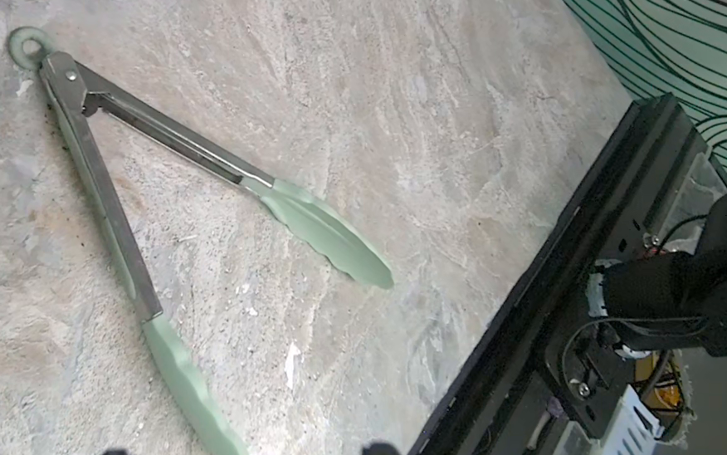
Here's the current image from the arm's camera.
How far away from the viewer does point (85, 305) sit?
26.2 centimetres.
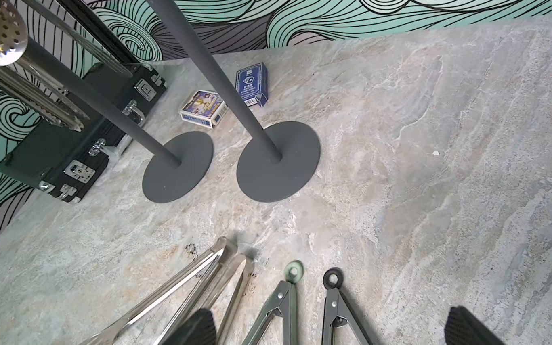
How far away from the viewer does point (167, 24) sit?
28.4 centimetres.
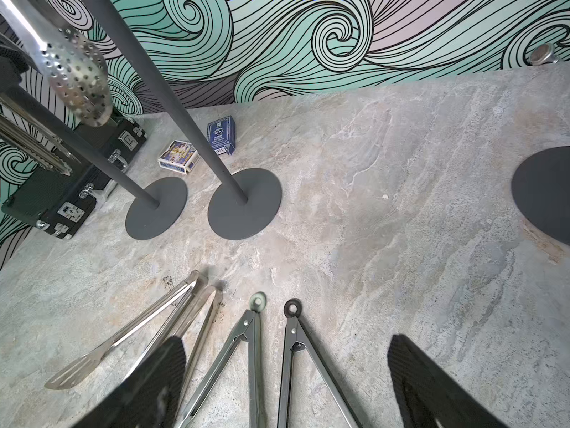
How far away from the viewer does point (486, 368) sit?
24.2 centimetres.
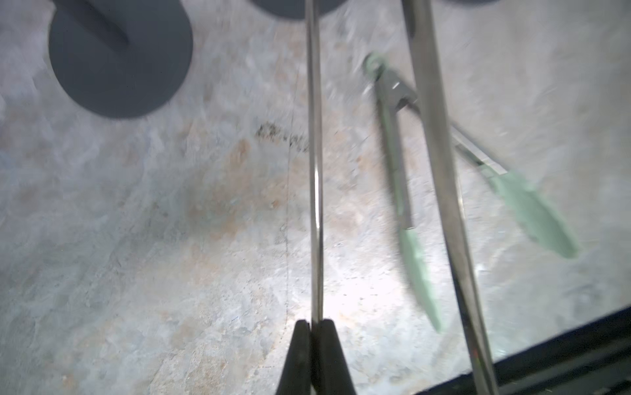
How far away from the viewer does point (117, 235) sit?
22.3 centimetres.
